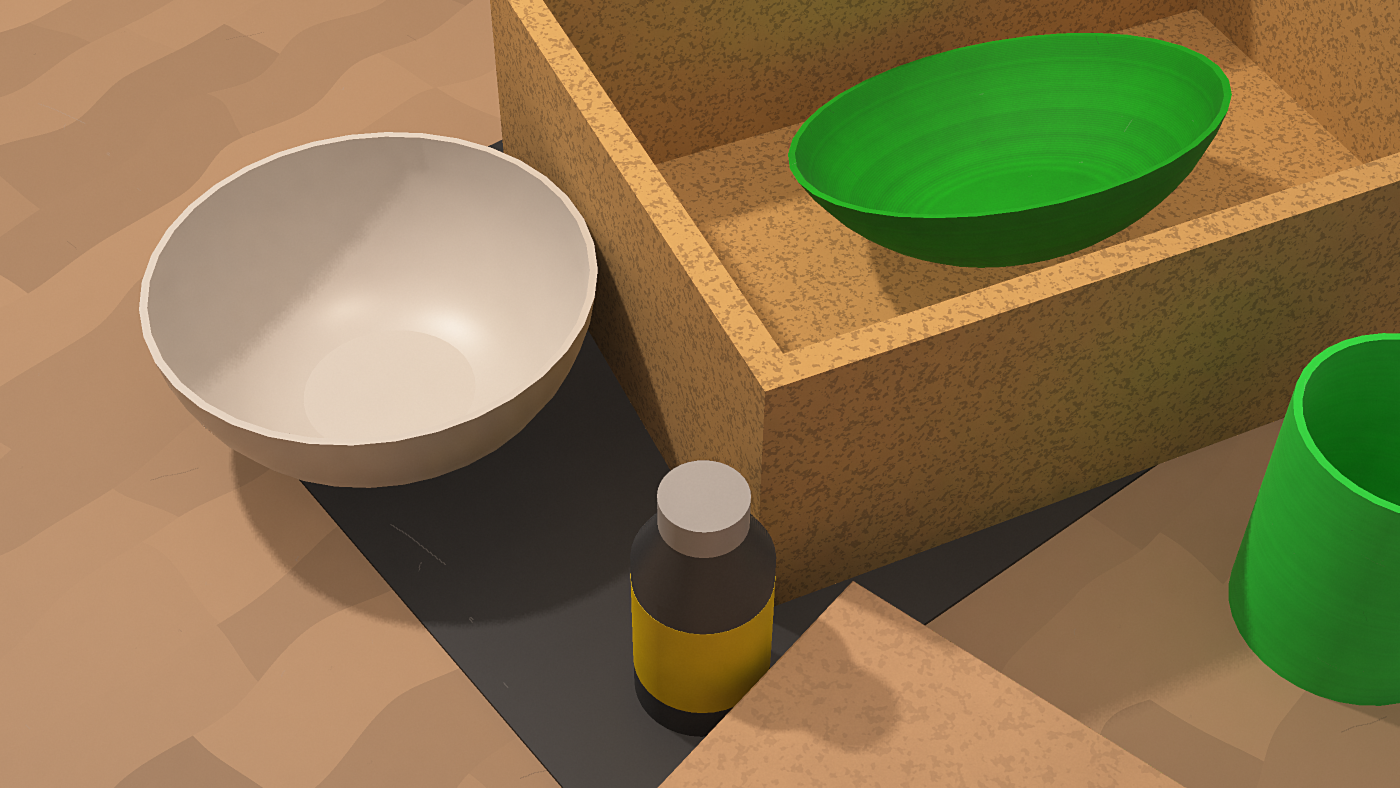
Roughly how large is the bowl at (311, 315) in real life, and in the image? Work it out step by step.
True size ~ 17.0 cm
Opposite edges: (143, 333), (595, 287)
Apparent size = sqrt((595 - 143)**2 + (333 - 287)**2) = 454 px
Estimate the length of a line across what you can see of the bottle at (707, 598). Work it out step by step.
True size ~ 4.7 cm
Opposite edges: (631, 598), (773, 598)
Apparent size = 773 - 631 = 142 px
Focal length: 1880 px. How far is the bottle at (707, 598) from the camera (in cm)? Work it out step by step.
Depth = focal length * true size / apparent size = 1880 * 4.7 / 142 = 62.2 cm
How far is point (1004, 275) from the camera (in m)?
0.815
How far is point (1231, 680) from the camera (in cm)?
67.7
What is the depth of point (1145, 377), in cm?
69.7
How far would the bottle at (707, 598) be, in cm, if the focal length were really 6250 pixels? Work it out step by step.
Depth = focal length * true size / apparent size = 6250 * 4.7 / 142 = 206.9 cm
